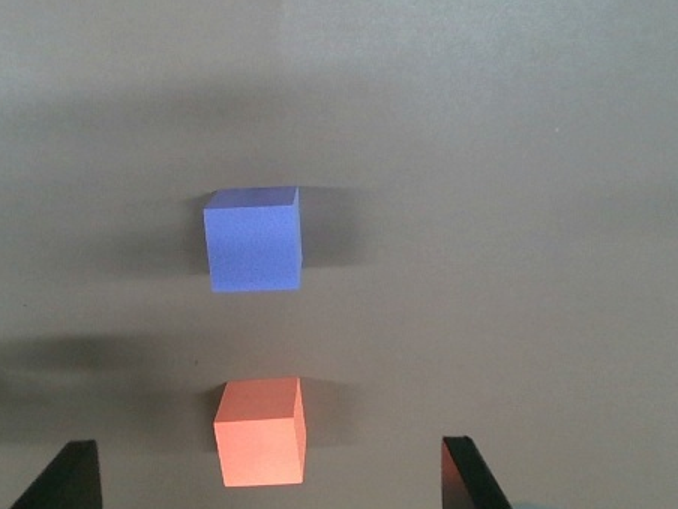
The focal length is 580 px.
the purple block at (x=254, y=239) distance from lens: 38.7 centimeters
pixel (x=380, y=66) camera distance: 40.5 centimeters
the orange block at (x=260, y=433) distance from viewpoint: 44.1 centimeters
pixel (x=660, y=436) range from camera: 51.1 centimeters
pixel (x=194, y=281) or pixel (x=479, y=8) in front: Pixel (x=479, y=8)
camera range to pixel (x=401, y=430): 51.0 centimeters
